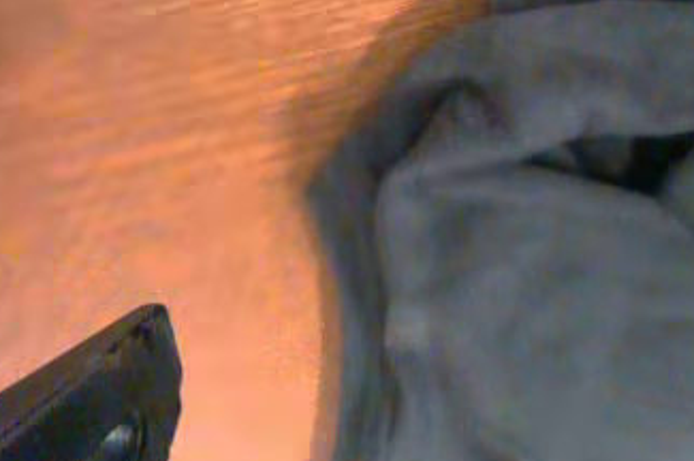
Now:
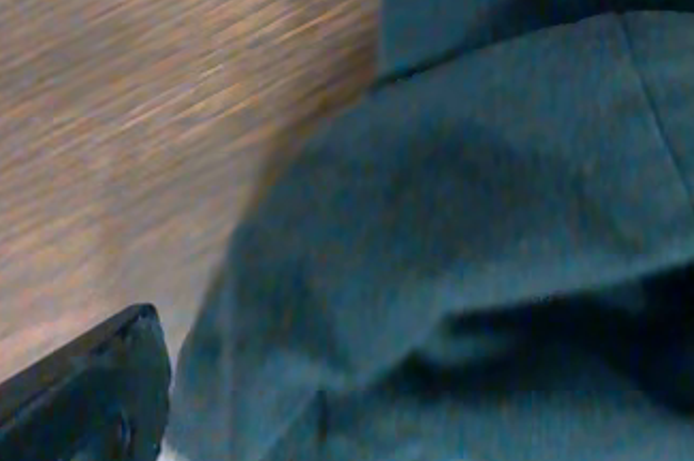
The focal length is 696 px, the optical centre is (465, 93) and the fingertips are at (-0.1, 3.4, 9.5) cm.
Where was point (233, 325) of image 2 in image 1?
[362, 136]
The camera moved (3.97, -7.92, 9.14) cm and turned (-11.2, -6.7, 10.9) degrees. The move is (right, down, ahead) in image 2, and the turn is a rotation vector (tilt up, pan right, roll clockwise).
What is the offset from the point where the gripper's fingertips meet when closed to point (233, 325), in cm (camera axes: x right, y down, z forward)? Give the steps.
In image 1: (362, 136)
Lens distortion: small
Corrected for the turn = (362, 136) rotated by (11.2, 6.7, -10.9) degrees = (441, 11)
Shift in y = 11 - 325 = -314 px
Pixels from centre = 11 - 93 = -82 px
Depth = (focal length · move down - pixels from centre · move ahead) / shift = (696 · (-7.92) - (-82) · 9.14) / (-314) = (-5512.32 - (-749.48)) / (-314) = -4762.84 / (-314) = 15.2 cm
Right of the camera = (x - centre x) · depth / focal length = (233 - 465) · 15.2 / 696 = -5.1 cm
Down from the camera = (y - centre y) · depth / focal length = (325 - 93) · 15.2 / 696 = 5.1 cm
Offset = (right, down, depth) - fingertips = (-5.1, 5.1, 15.2) - (-0.1, 3.4, 9.5) = (-5.0, 1.7, 5.7) cm
Between the fingers? no
